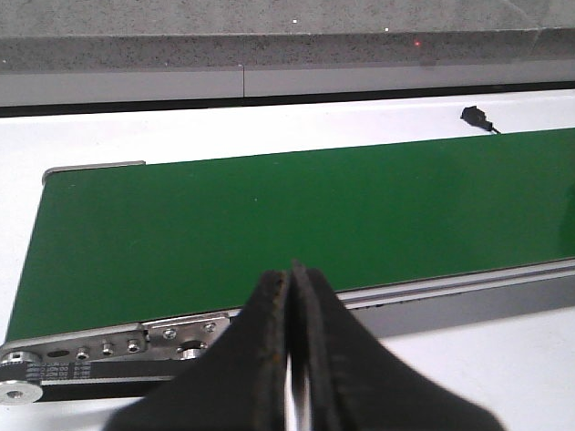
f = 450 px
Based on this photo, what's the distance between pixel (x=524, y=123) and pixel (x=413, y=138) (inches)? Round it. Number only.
6
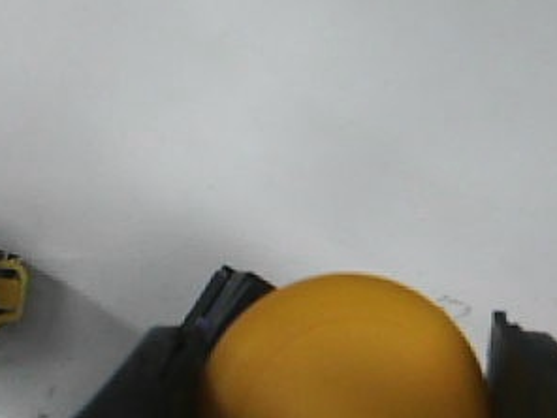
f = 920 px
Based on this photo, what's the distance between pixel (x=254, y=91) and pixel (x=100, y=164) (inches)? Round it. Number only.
2
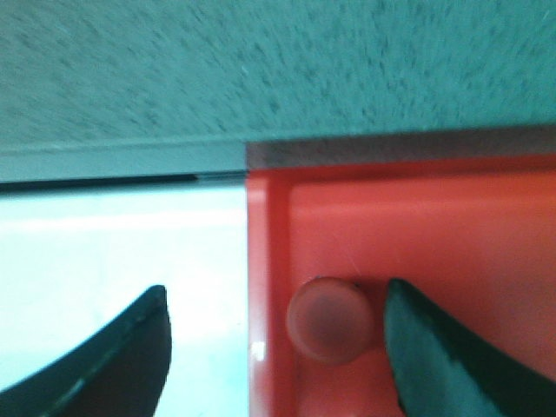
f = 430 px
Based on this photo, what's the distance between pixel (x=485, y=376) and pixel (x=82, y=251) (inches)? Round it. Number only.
11
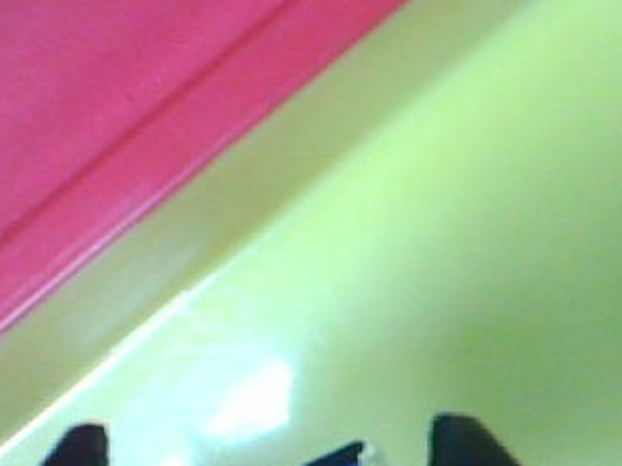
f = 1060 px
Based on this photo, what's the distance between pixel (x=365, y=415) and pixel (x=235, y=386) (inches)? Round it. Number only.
1
